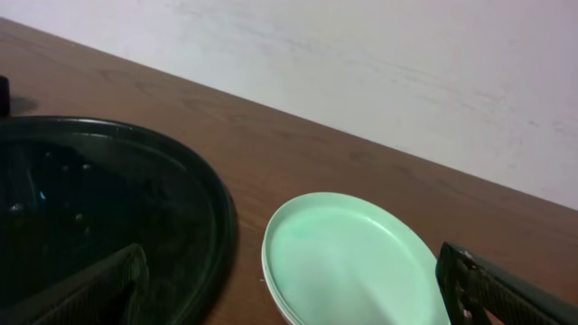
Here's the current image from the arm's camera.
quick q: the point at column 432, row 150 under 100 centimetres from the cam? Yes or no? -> Yes
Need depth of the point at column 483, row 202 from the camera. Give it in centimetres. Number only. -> 49.6
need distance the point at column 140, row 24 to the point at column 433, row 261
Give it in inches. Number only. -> 26.7
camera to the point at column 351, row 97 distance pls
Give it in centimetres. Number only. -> 55.9
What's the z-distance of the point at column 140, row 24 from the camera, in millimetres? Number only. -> 610
